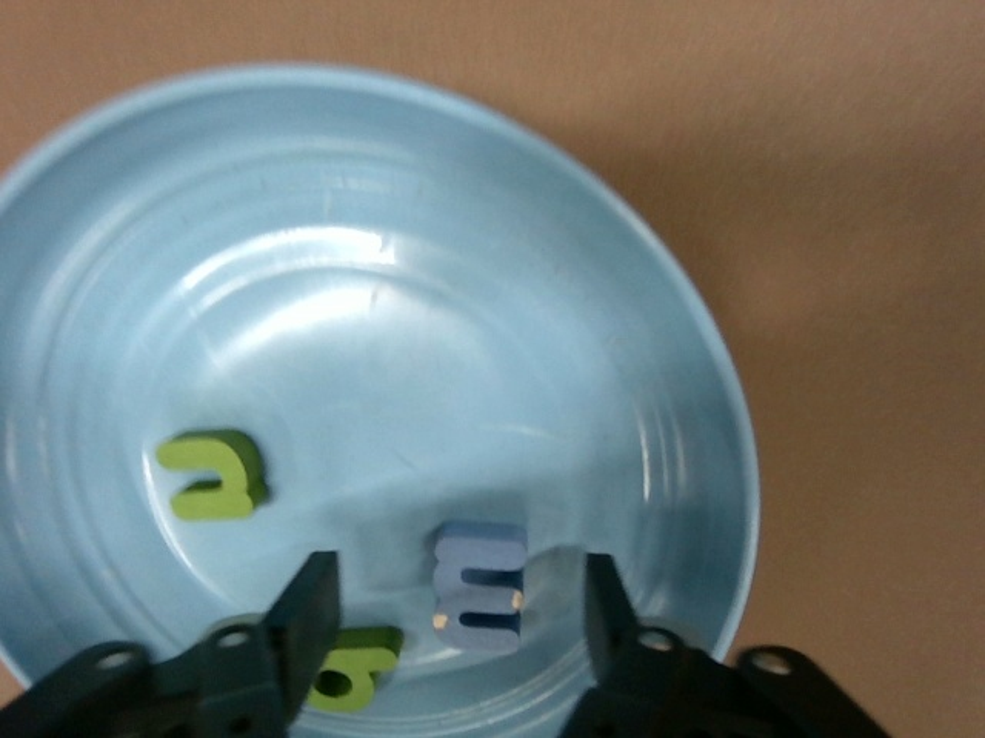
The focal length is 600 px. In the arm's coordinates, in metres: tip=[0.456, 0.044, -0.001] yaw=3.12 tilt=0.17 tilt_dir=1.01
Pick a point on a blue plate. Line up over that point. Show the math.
Blue plate: pixel (336, 265)
Spot straight below the gripper: (460, 600)
Gap right in the image ≈ -0.027 m
Gap up in the image ≈ 0.092 m
Image right, in the arm's axes = (cos(yaw), sin(yaw)) = (cos(3.12), sin(3.12)) = (-1.000, 0.022)
Image up, in the arm's axes = (-sin(yaw), cos(yaw)) = (-0.022, -1.000)
Move = gap right × image right + gap up × image up = -0.027 × (-1.000, 0.022) + 0.092 × (-0.022, -1.000) = (0.025, -0.093) m
Goal = tip + move = (0.456, 0.044) + (0.025, -0.093) = (0.481, -0.049) m
Distance to move = √(0.025² + (-0.093)²) = 0.096 m
Lined up already (within 0.02 m)? 0.096 ≥ 0.02, so no
